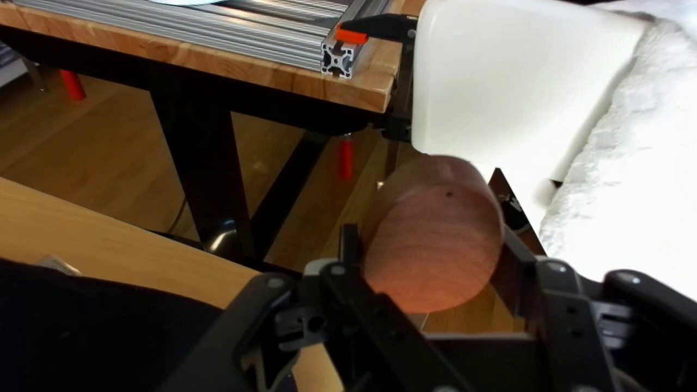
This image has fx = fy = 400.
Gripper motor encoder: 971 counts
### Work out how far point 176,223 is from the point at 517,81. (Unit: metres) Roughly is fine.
1.21 m.

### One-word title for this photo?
Grasp

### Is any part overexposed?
Yes, the white area on the right is washed out by bright light.

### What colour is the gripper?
The gripper is black.

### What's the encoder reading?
The gripper motor encoder reads 971 counts.

